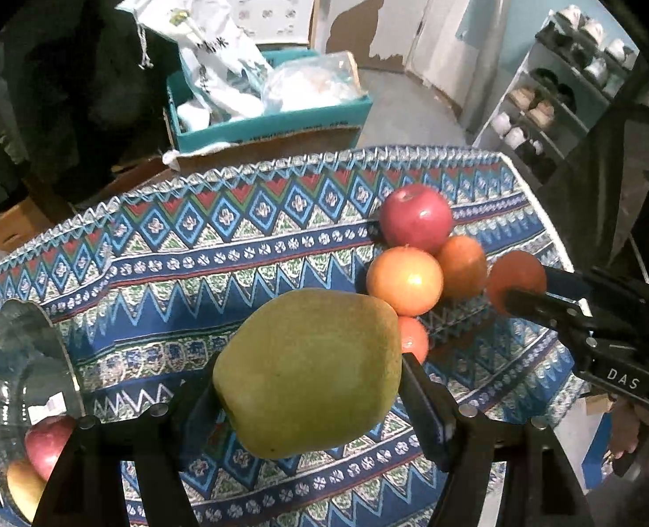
Pixel (339, 429) and the tablecloth near (225, 260): which of them is farther from the lens?
Answer: tablecloth near (225, 260)
Would you say pixel (281, 376) is behind pixel (123, 316), depth-wise, from the camera's view? True or false?
Answer: false
Pixel (340, 92) is how far from the camera, in metres? Leave out the unit.
Answer: 0.429
Which is closer: pixel (358, 344), pixel (155, 383)?
Answer: pixel (358, 344)
Estimate the distance from the camera to pixel (497, 379). (Unit: metres) Leave out the unit.
Answer: 0.224
Could you work out the distance between pixel (155, 383) and the tablecloth near (225, 260), in metres? Leave out the unit.
Answer: 0.122
